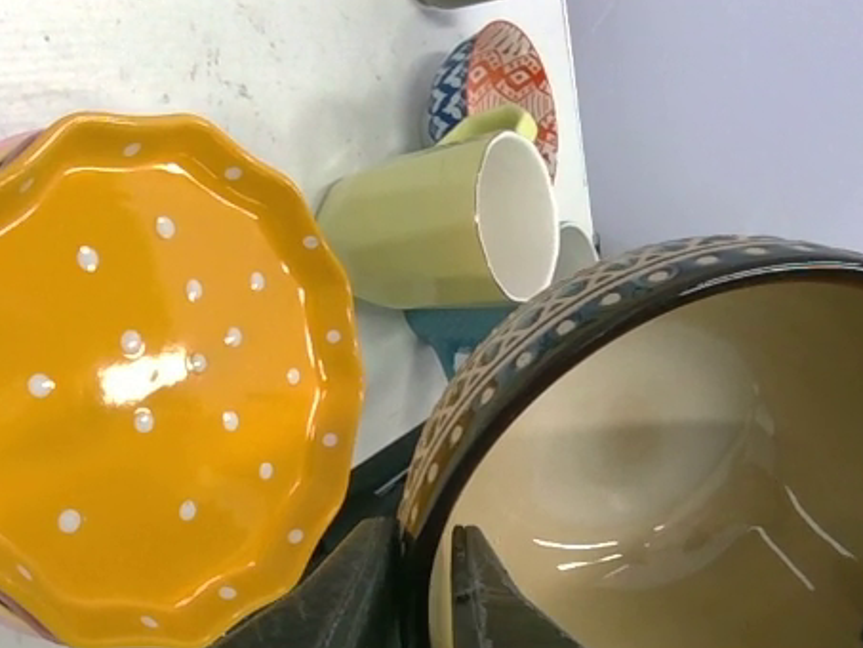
Are the fingers to the right of the orange dotted plate seen at (134, 364)?
a. No
b. Yes
Answer:
b.
Moving the pale-yellow mug seen at (437, 222) toward the orange dotted plate seen at (134, 364): is that a move to the left or to the right in this view?
a. left
b. right
Answer:
a.
When the pale-yellow mug seen at (437, 222) is moved to the orange dotted plate seen at (134, 364), is the motion up or down in the image?
a. down
b. up
Answer:
a.
